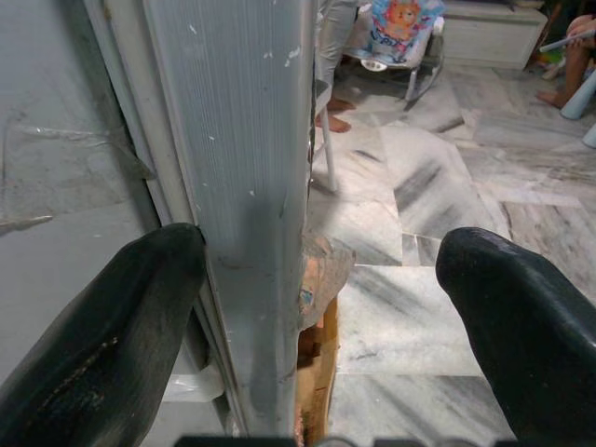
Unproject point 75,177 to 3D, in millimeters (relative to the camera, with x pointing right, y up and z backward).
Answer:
(-53, 11, -89)

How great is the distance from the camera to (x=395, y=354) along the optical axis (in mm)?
887

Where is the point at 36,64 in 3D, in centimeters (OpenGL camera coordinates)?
(-4.9, 2.9, -7.0)

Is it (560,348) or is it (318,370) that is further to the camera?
(318,370)

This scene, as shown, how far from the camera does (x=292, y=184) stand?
95mm

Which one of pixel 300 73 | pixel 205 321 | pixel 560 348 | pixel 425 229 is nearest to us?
pixel 560 348

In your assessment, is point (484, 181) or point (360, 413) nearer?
point (360, 413)

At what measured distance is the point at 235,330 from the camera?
0.479 feet

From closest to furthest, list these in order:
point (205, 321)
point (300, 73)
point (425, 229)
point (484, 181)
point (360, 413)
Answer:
point (300, 73) → point (205, 321) → point (360, 413) → point (425, 229) → point (484, 181)

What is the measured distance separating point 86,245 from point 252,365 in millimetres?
94

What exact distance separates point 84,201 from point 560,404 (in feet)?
0.348

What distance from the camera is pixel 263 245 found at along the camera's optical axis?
10.5cm

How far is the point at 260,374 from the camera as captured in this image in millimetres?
177

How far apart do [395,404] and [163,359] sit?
0.850 metres

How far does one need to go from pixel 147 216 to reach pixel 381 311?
0.920 m

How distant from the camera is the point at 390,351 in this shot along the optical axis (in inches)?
35.11

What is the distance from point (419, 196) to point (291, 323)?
3.993 ft

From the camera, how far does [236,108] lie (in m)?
0.079

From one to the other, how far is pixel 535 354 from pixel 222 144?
0.073 m

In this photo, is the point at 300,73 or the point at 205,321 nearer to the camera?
the point at 300,73

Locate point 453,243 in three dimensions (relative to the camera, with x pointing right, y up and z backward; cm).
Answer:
(4.2, -0.6, -10.5)

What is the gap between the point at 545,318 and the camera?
0.208ft

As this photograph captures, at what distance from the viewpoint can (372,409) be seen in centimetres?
80.1
